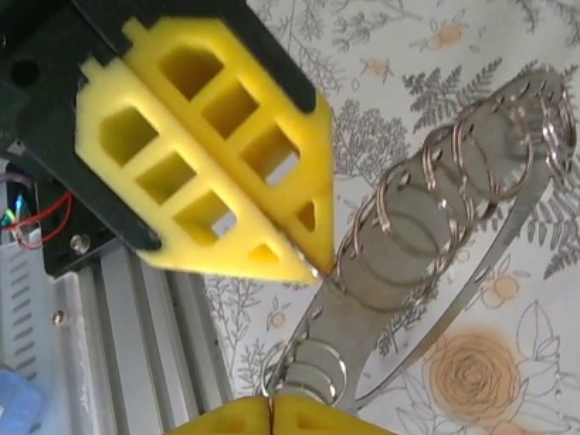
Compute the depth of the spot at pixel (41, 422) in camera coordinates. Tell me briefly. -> The depth is 33.1 centimeters.
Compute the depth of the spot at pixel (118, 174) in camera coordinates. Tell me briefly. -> The depth is 10.9 centimeters.
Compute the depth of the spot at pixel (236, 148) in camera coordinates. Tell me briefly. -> The depth is 11.2 centimeters.
